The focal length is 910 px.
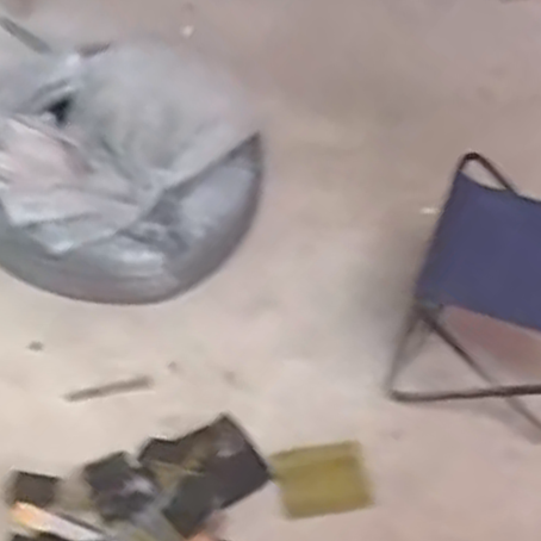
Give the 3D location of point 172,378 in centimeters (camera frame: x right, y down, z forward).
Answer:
(-16.3, 17.9, 150.3)

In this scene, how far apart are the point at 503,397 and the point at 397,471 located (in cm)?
20.8

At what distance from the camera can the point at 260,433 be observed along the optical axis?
1.502m

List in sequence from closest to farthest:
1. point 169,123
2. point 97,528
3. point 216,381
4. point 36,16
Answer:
point 97,528, point 216,381, point 169,123, point 36,16

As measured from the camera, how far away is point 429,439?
1.531m

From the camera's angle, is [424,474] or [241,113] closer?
[424,474]

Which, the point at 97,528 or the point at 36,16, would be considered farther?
the point at 36,16

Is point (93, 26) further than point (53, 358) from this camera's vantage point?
Yes

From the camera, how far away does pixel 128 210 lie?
1.485 meters

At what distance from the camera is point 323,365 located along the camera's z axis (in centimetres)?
162.4

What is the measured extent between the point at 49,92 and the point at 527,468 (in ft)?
3.615

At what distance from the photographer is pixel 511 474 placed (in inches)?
59.48

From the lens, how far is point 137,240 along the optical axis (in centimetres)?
149.0

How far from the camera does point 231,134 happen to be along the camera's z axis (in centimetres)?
167.0

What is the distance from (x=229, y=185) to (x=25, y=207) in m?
0.346

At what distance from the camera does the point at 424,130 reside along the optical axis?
6.865ft

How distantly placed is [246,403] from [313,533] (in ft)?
0.807

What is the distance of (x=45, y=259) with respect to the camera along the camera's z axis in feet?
4.876

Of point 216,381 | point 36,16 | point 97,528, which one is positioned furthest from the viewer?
point 36,16

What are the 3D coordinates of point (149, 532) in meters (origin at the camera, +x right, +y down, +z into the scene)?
(-0.176, 0.381, 1.320)

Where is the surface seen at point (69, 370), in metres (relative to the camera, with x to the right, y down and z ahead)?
(-0.346, 0.171, 1.552)

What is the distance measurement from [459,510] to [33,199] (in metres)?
0.846

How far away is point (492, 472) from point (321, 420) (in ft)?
0.954
